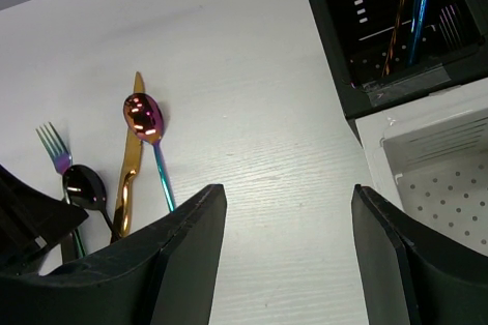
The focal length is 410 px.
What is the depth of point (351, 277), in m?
0.334
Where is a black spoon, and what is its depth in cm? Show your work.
Location: (84, 187)
Opposite edges: (83, 208), (102, 182)
Size in pixels = sqrt((102 - 83)^2 + (208 - 182)^2) = 32 px
True size ≈ 3.2 cm
Depth = focal length * true size / size in pixels = 410 * 3.2 / 32 = 41.0 cm
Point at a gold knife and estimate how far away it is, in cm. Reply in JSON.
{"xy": [135, 144], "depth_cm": 43.1}
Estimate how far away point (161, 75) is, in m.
0.447
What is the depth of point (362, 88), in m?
0.236
